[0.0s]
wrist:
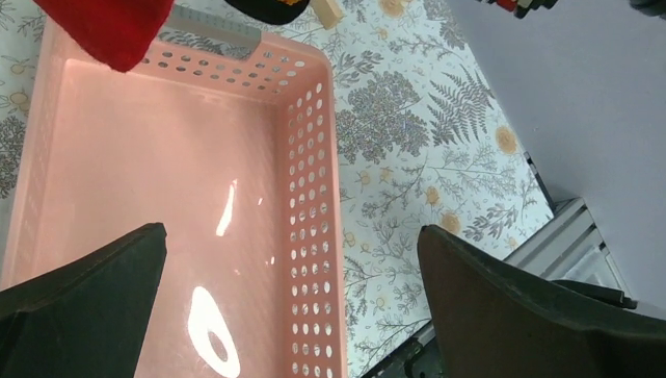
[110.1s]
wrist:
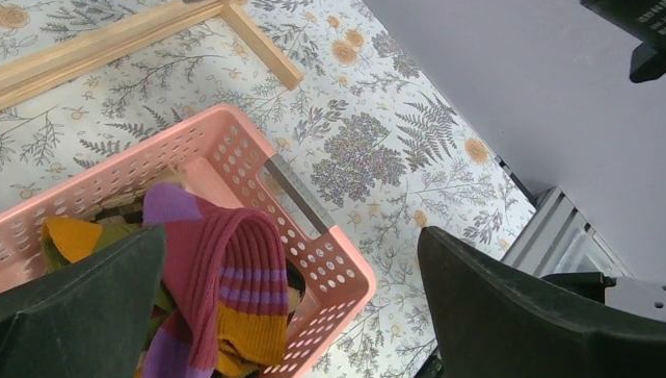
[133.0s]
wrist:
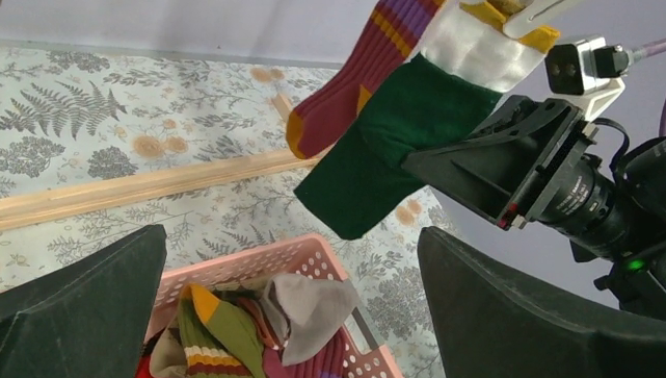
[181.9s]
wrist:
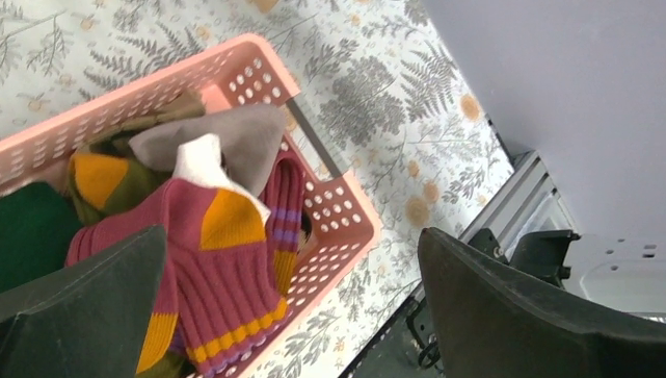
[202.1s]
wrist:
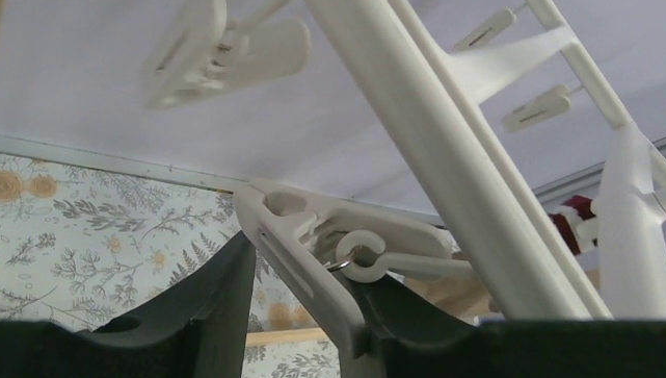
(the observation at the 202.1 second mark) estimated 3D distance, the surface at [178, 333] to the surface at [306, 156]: 24.3 inches.
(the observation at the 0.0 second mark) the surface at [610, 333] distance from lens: 2.6 inches.
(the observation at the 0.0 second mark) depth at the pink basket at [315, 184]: 14.3 inches.
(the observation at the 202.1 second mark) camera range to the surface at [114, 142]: 21.5 inches.
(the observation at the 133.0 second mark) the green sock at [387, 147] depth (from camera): 13.1 inches.
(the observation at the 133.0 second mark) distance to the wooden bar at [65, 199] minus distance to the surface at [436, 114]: 5.3 inches.
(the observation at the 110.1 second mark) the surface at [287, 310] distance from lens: 14.8 inches.
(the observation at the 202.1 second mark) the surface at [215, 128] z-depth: 22.2 inches.
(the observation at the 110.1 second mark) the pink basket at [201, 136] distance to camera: 15.6 inches.
